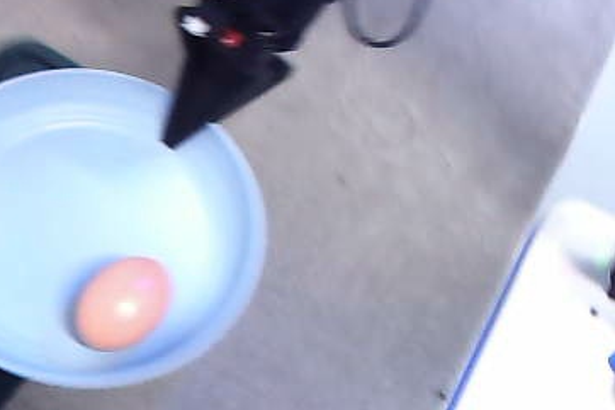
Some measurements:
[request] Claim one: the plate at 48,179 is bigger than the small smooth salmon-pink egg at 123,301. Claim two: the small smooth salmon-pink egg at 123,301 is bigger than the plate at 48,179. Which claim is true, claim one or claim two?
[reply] claim one
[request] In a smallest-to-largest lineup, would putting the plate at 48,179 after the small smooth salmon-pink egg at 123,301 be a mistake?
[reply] no
